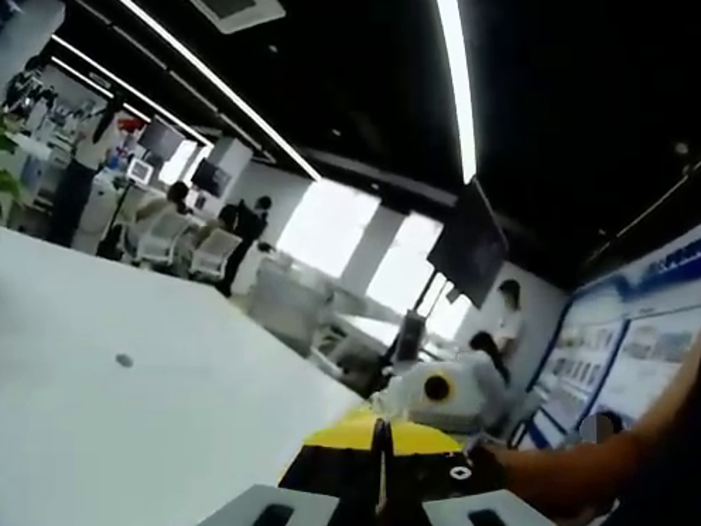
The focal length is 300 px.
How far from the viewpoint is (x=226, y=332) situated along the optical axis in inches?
35.88

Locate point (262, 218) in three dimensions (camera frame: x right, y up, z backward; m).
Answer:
(-1.099, 0.552, -3.580)

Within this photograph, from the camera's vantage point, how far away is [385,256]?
534.6 cm

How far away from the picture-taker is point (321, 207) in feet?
19.663

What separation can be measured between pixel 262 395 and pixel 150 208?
2.400 meters

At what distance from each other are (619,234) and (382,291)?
3869 mm

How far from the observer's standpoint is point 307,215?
237.57 inches

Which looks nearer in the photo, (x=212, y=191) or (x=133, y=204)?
(x=133, y=204)

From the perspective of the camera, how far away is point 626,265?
2150 millimetres

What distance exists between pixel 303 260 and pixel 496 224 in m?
4.862

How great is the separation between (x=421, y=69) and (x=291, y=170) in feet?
14.978

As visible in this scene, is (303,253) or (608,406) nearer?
(608,406)

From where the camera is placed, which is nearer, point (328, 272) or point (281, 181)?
point (328, 272)

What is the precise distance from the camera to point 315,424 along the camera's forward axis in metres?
0.644

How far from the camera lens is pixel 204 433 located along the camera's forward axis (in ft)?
1.356

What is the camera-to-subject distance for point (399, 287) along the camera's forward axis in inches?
201.76

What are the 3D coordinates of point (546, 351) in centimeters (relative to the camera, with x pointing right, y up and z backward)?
(292.3, -132.0, -367.2)

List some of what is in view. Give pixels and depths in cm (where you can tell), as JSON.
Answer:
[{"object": "dark screen", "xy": [468, 243], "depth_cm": 107.7}, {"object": "wide white table", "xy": [101, 434]}]
